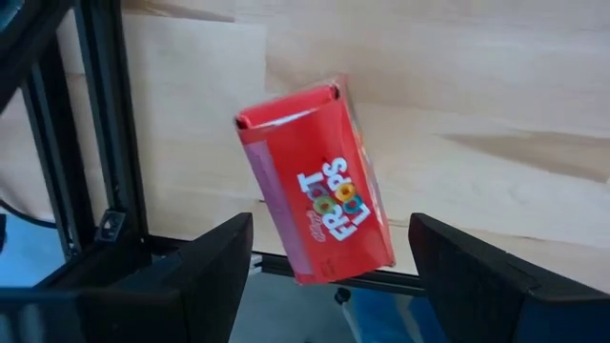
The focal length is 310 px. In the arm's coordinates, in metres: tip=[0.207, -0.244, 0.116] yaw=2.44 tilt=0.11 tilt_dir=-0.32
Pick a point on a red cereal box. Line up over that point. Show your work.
Red cereal box: pixel (299, 134)
Going straight down, the gripper lands at: (335, 223)
Error right in the image ≈ -0.013 m
Error up in the image ≈ 0.032 m
Image right, in the arm's axes = (cos(yaw), sin(yaw)) = (cos(2.44), sin(2.44)) = (-0.764, 0.645)
Image up, in the arm's axes = (-sin(yaw), cos(yaw)) = (-0.645, -0.764)
Move = error right × image right + error up × image up = -0.013 × (-0.764, 0.645) + 0.032 × (-0.645, -0.764) = (-0.011, -0.033) m
Goal = tip + move = (0.207, -0.244) + (-0.011, -0.033) = (0.196, -0.277) m
Distance to move = √((-0.011)² + (-0.033)²) = 0.035 m
Lined up before moving (within 0.02 m)? 0.035 ≥ 0.02, so no
